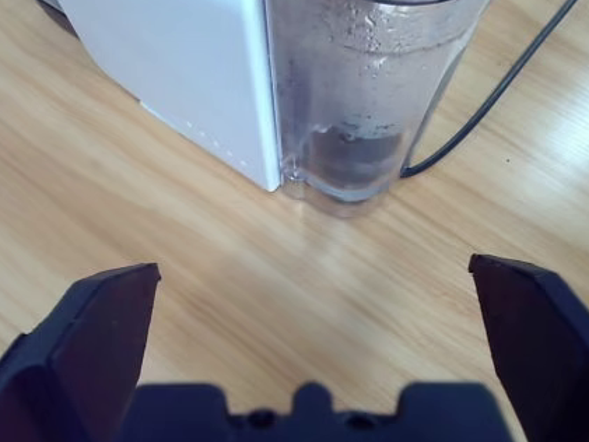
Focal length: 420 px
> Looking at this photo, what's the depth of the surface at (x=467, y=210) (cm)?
Roughly 29.7 centimetres
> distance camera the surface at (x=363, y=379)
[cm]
Roughly 24.7 centimetres
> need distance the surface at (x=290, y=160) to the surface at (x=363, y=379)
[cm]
Roughly 14.4 centimetres
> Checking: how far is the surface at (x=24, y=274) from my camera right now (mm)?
Roughly 278 millimetres
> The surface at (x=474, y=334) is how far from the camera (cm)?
Roughly 25.9 centimetres
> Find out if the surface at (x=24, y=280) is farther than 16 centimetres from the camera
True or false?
True
